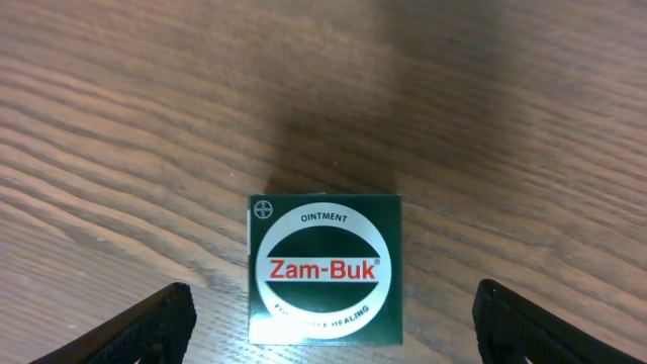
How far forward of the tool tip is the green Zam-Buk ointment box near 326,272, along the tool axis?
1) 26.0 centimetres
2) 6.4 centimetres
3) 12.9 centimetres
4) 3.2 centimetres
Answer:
4) 3.2 centimetres
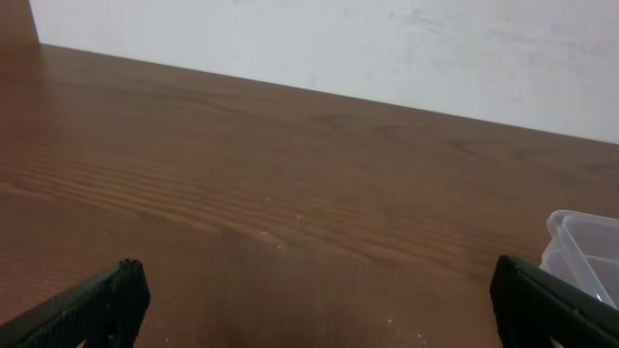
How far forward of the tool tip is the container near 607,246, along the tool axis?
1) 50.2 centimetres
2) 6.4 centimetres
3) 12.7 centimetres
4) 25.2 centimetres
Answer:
3) 12.7 centimetres
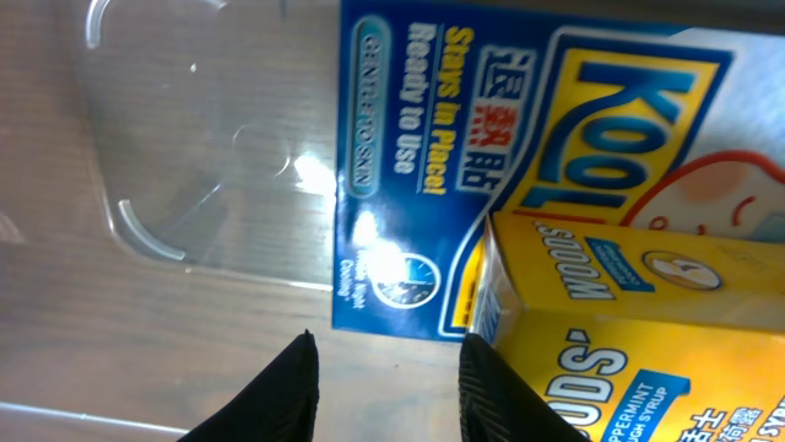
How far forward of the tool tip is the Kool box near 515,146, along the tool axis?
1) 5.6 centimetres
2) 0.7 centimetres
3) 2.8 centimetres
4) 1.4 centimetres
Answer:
3) 2.8 centimetres
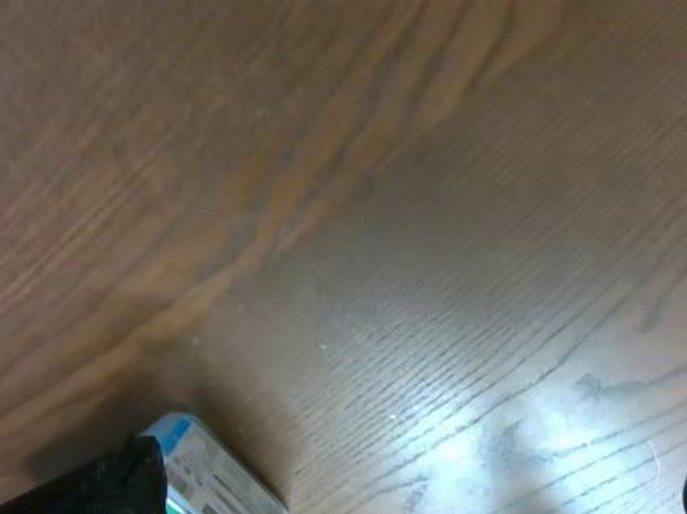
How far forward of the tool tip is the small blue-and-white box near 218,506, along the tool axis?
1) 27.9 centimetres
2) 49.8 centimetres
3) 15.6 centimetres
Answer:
3) 15.6 centimetres
